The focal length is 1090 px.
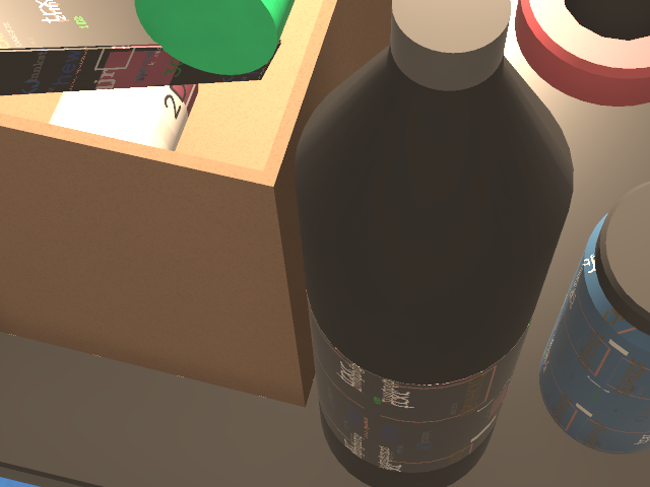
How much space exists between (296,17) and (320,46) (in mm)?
289

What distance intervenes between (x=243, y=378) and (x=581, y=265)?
0.598 ft

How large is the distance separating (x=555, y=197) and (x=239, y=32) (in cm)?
22.9

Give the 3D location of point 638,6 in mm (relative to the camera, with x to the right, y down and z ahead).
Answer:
(169, -128, 581)

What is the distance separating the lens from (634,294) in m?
0.408

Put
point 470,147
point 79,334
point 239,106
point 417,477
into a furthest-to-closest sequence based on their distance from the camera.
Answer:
point 239,106
point 79,334
point 417,477
point 470,147

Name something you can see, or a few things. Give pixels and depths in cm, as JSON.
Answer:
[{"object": "bottle", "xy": [427, 240], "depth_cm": 31.2}]

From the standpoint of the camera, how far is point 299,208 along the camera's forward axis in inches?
13.57

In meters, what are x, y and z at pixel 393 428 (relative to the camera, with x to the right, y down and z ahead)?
(0.028, 0.075, 0.440)

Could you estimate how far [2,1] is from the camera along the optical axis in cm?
49.8

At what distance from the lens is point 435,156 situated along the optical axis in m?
0.296

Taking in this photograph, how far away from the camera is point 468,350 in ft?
1.203

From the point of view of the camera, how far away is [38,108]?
2.089 feet

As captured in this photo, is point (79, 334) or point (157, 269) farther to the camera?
point (79, 334)

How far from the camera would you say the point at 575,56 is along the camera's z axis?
60.4 centimetres

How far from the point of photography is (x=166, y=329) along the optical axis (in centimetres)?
50.4

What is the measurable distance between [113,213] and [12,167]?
0.039 metres

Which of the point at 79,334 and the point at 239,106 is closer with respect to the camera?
the point at 79,334
